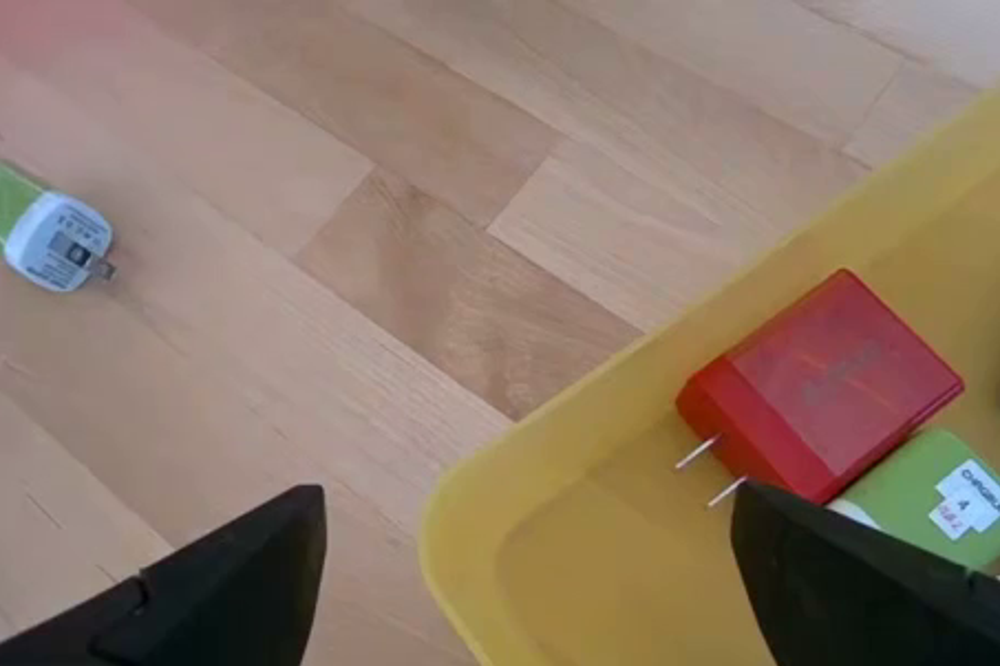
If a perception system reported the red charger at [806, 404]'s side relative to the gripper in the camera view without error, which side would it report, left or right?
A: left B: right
B
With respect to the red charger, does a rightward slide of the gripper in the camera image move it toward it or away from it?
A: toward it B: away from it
A
